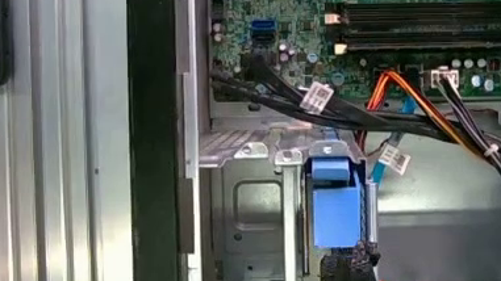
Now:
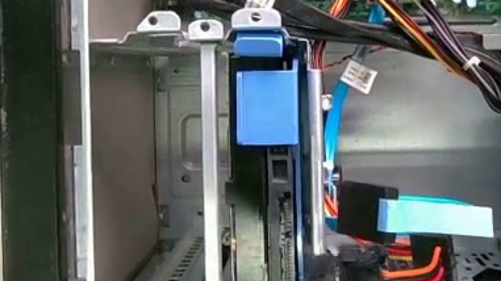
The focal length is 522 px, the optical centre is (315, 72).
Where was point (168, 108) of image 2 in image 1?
[222, 175]
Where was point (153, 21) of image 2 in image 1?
[247, 150]
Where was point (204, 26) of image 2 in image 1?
[287, 155]
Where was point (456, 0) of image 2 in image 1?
[476, 84]
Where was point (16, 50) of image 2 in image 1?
[145, 182]
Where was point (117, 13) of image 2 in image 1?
hidden
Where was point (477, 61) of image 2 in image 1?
[496, 147]
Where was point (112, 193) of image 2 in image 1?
hidden
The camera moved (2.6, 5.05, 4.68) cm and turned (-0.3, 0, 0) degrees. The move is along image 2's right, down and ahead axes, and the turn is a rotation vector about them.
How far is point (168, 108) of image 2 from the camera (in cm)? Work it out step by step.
Match in image 1: (222, 175)
Lens distortion: small
Corrected for the turn = (222, 175) rotated by (0.3, 0, 0) degrees = (222, 172)
Parallax in y = 172 − 108 = 64 px
Pixels from centre = 172 − 72 = 100 px
Depth = (focal length × move down − pixels from centre × move ahead) ÷ parallax = (522 × 5.05 − 100 × 4.68) ÷ 64 = (2636.1 − 468) ÷ 64 = 2168.1 ÷ 64 = 33.9 cm
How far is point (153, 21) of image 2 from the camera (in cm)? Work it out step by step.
Match in image 1: (247, 150)
Lens distortion: small
Corrected for the turn = (247, 150) rotated by (0.3, 0, 0) degrees = (247, 147)
Parallax in y = 147 − 21 = 126 px
Pixels from centre = 147 − 72 = 75 px
Depth = (focal length × move down − pixels from centre × move ahead) ÷ parallax = (522 × 5.05 − 75 × 4.68) ÷ 126 = (2636.1 − 351) ÷ 126 = 2285.1 ÷ 126 = 18.1 cm
